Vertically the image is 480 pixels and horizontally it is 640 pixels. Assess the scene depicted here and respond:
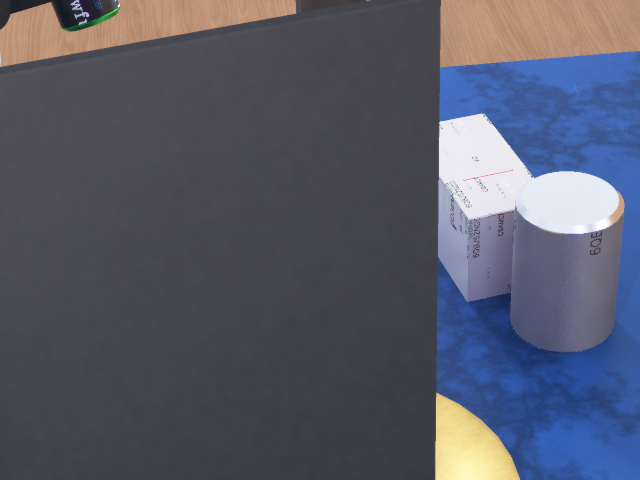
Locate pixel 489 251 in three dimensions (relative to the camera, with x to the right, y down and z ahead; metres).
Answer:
(0.123, 0.008, 1.189)

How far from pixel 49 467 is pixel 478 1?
9.712 feet

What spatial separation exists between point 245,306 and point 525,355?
460 mm

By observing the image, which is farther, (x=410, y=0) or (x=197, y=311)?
(x=197, y=311)

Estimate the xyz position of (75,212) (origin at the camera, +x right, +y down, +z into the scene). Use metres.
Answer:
(-0.101, -0.011, 0.683)

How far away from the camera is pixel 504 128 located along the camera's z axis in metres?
1.41

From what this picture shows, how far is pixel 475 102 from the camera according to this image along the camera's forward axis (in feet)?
4.74

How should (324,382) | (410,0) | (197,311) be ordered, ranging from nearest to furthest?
(410,0), (197,311), (324,382)

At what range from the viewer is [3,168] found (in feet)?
2.17

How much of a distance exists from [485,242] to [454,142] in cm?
10.3

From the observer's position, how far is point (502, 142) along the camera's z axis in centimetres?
124.8

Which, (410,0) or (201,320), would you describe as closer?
(410,0)

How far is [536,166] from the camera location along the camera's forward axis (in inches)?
53.41

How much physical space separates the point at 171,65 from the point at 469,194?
1.839 ft

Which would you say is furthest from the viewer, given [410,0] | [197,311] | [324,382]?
[324,382]

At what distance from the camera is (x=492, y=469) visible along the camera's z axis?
1048 millimetres

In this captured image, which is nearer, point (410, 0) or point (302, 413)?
point (410, 0)

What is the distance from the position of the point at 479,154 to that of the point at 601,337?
6.81 inches

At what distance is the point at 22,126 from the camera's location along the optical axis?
653mm

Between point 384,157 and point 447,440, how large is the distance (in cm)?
39.8

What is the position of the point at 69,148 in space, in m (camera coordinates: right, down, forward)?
(-0.101, -0.037, 0.665)

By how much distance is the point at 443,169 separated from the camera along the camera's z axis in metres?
1.22

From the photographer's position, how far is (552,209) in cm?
111.2
